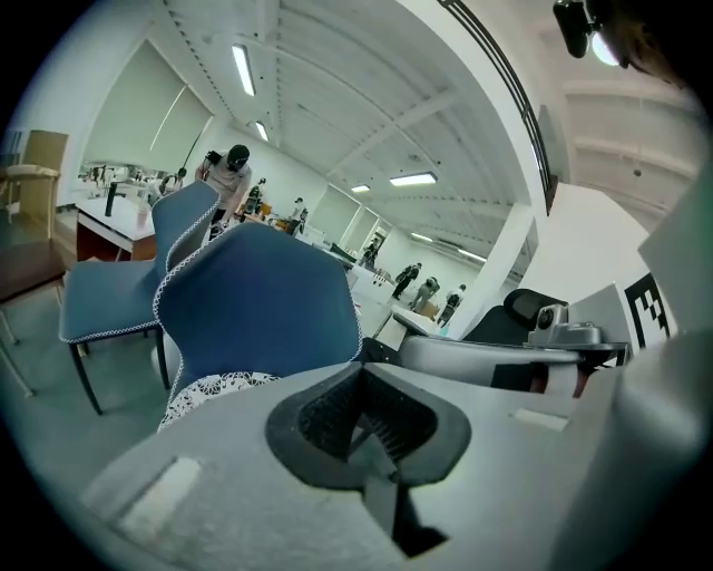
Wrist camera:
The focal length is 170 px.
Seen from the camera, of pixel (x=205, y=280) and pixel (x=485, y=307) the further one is pixel (x=485, y=307).
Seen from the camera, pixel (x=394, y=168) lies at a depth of 3.05 m.
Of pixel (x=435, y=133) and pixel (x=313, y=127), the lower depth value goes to pixel (x=435, y=133).
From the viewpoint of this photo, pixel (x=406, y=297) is 5.41 m away.
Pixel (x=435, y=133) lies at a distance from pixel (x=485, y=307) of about 2.20 m.
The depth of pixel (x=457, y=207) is 3.08 m.
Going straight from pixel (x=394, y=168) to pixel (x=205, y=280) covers 3.80 m.
